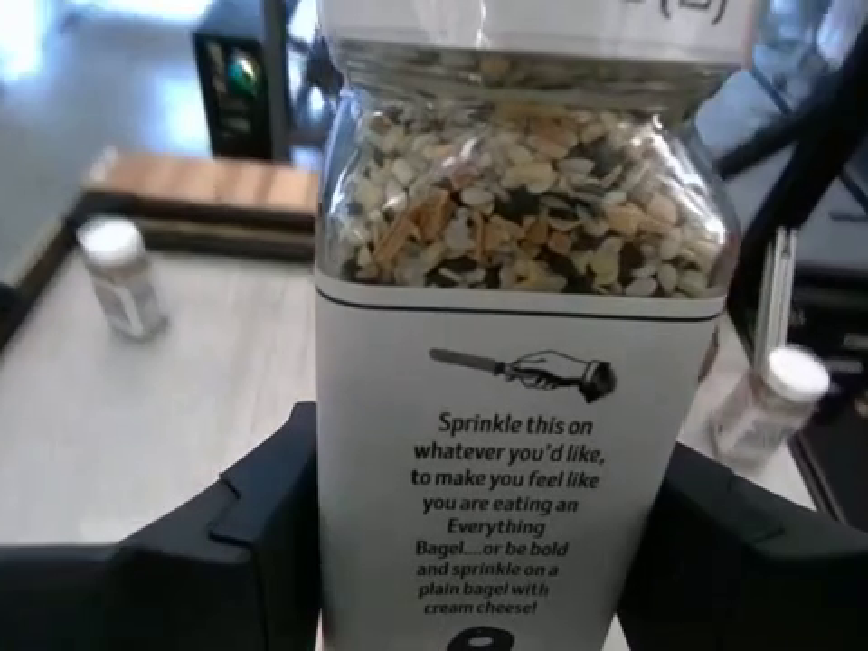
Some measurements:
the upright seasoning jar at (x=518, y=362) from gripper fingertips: 4.8cm
